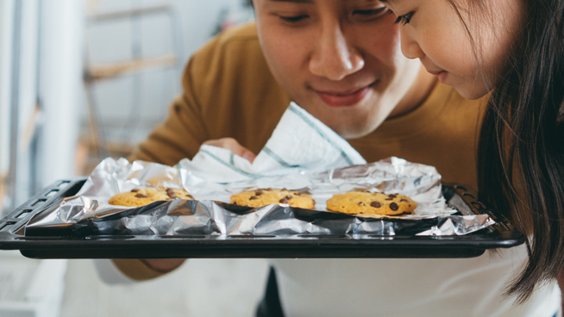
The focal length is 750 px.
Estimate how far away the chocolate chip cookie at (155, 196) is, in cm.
75.8
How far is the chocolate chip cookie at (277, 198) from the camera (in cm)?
76.7
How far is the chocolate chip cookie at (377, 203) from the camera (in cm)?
76.7
